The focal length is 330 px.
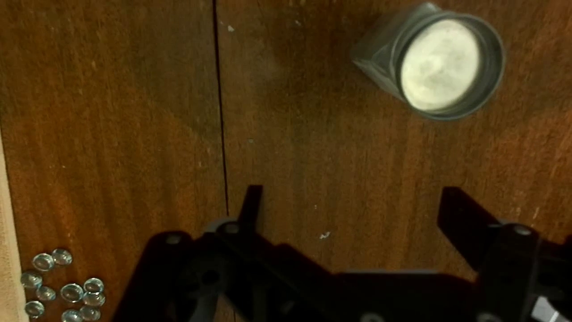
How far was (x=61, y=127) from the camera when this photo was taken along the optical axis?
27.5 centimetres

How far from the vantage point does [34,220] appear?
30.9 centimetres

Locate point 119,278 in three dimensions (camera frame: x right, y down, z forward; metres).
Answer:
(-0.170, 0.117, 0.329)

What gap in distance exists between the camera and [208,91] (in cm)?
26.1

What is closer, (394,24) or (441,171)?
(394,24)

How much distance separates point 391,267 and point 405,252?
2.0 centimetres

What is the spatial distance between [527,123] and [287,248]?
26.3 cm

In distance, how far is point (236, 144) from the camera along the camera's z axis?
27.6 cm

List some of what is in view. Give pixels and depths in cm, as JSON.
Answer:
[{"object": "lid", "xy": [491, 84], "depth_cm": 14.7}, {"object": "tan cloth", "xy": [6, 251], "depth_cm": 32.3}]

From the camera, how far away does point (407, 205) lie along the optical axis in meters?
0.293

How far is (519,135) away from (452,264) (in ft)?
0.433

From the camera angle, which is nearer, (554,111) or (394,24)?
(394,24)

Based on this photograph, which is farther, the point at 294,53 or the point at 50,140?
the point at 50,140

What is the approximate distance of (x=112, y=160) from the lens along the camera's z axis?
0.932ft

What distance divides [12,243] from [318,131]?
1.034ft

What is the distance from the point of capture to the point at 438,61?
0.491ft

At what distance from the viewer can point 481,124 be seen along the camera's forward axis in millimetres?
265

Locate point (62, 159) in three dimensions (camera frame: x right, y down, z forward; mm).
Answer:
(-197, -2, 285)
